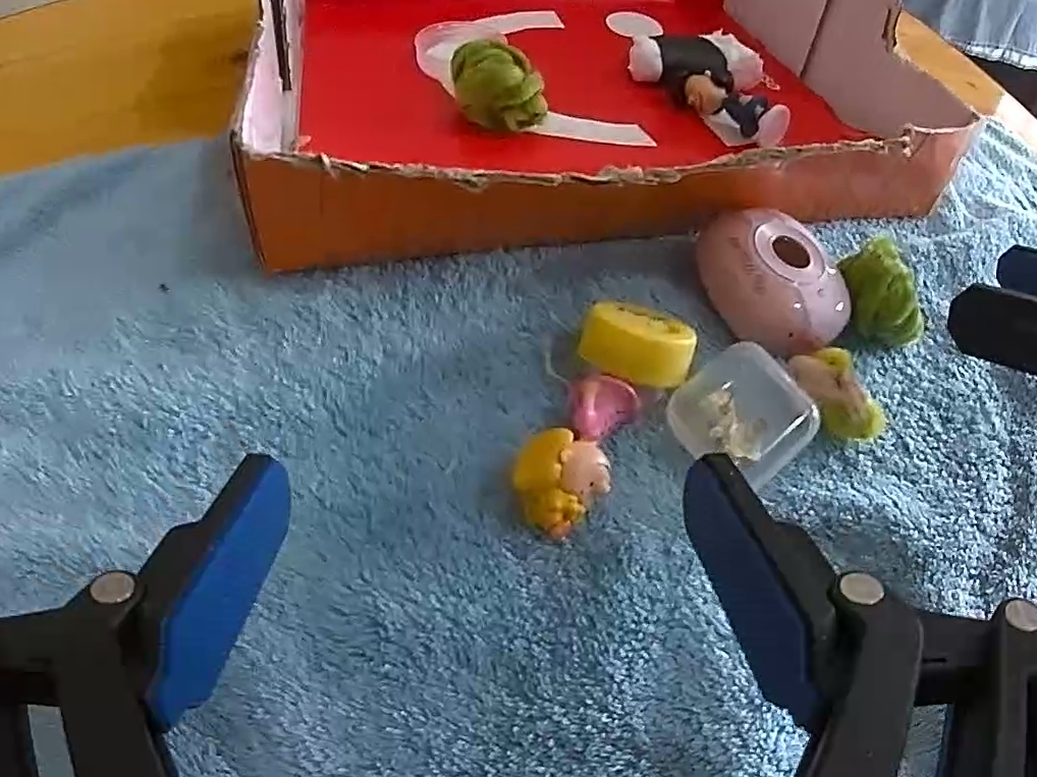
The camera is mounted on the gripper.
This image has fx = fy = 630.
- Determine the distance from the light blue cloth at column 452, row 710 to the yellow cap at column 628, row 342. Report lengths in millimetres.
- It's about 92 mm.
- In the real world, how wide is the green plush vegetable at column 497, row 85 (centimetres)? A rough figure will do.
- 3 cm wide.
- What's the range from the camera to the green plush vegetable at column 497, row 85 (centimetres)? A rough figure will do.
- It's 21 cm away.
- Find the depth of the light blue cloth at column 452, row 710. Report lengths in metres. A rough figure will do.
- 0.11 m from the camera.
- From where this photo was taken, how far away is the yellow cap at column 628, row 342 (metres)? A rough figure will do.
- About 0.15 m.
